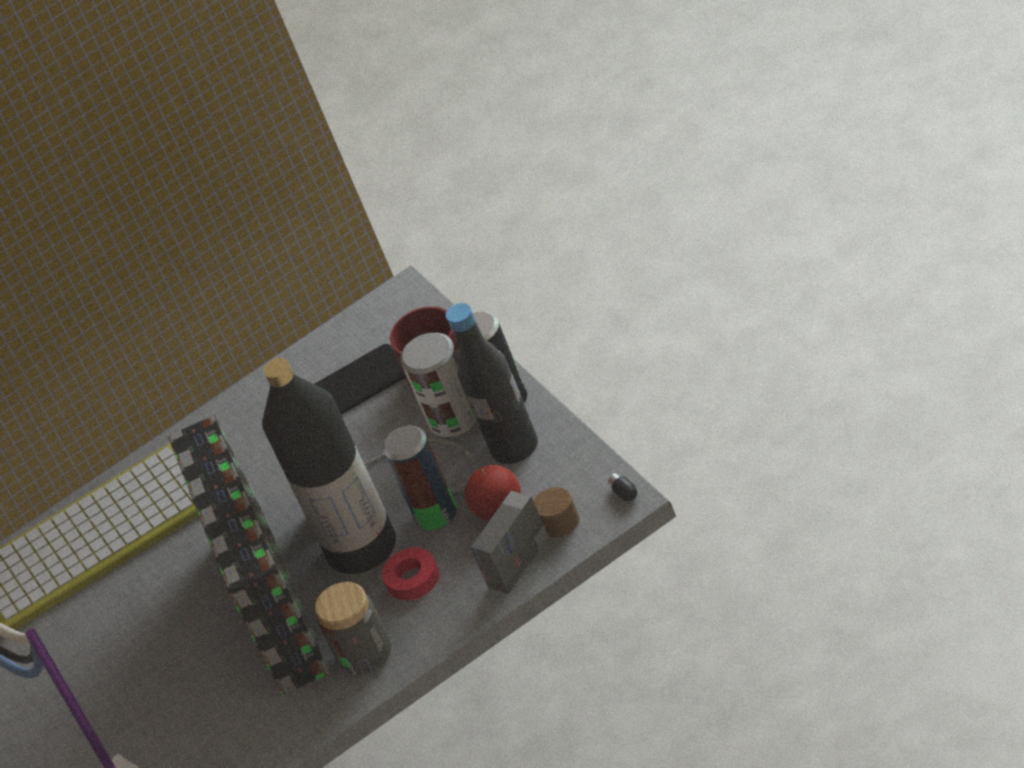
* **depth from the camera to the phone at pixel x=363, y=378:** 4.44 meters
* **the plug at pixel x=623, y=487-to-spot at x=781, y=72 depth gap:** 1.50 meters
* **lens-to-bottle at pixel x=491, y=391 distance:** 4.19 meters
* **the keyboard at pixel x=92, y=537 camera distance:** 4.37 meters
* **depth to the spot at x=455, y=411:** 4.30 meters
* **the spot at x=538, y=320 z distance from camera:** 5.43 meters
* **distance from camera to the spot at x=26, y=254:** 4.40 meters
